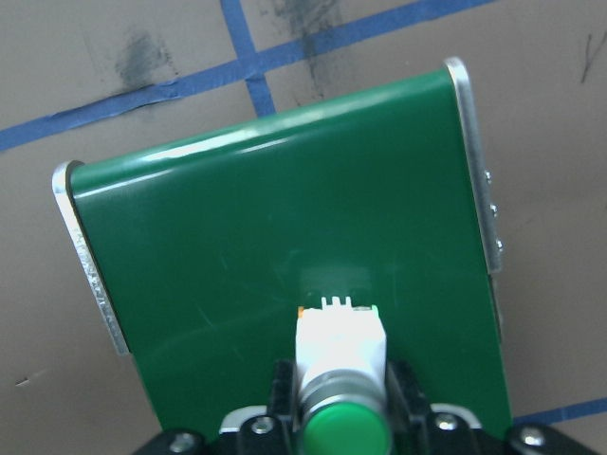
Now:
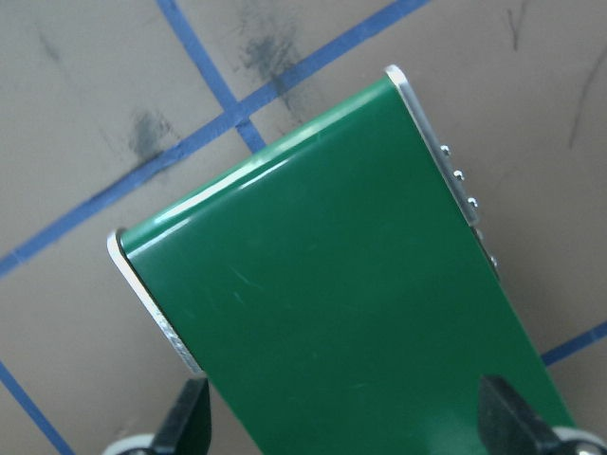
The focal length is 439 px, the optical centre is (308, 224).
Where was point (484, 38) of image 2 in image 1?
[553, 60]
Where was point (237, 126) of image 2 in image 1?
[247, 80]
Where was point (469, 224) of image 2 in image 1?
[489, 271]
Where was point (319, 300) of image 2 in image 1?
[288, 310]
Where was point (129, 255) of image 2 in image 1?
[76, 197]
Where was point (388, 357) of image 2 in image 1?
hidden
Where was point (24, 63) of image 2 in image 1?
out of view
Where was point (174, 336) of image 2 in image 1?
[105, 305]
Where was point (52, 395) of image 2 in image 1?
out of view
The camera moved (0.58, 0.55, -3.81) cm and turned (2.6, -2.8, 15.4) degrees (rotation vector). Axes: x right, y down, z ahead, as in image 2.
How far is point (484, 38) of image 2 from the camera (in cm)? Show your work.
Match in image 1: (553, 60)
Lens distortion: small
Corrected for the turn = (553, 60) rotated by (-2.6, 2.8, -15.4) degrees = (526, 16)
Parallax in x = 526 - 484 = 42 px
Pixels from centre = 526 - 308 = 218 px
Depth = (focal length * move right - pixels from centre * move ahead) / parallax = (439 * 0.58 - 218 * (-3.81)) / 42 = (254.62 - (-830.58)) / 42 = 1085.2 / 42 = 25.8 cm
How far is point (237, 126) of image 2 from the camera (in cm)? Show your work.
Match in image 1: (247, 80)
Lens distortion: small
Corrected for the turn = (247, 80) rotated by (-2.6, 2.8, -15.4) degrees = (237, 120)
Parallax in y = 120 - 126 = -6 px, too small to triangulate
Depth by eye ~ 26.9 cm
